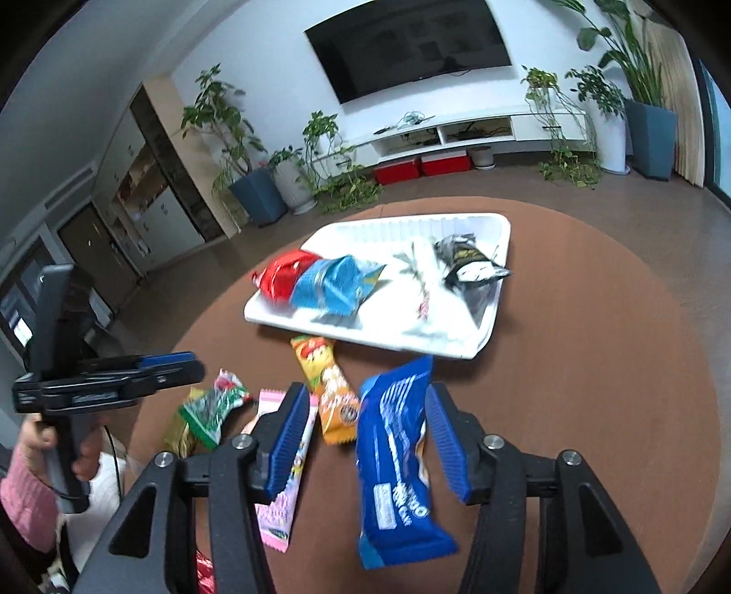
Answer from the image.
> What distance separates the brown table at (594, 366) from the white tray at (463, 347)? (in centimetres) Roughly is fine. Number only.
11
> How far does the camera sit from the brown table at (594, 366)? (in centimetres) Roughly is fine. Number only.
15
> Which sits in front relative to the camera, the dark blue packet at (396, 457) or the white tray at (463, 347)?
dark blue packet
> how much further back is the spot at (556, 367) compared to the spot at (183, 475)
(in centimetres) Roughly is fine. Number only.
11
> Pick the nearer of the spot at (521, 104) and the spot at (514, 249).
spot at (514, 249)
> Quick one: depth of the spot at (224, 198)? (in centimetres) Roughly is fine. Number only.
252
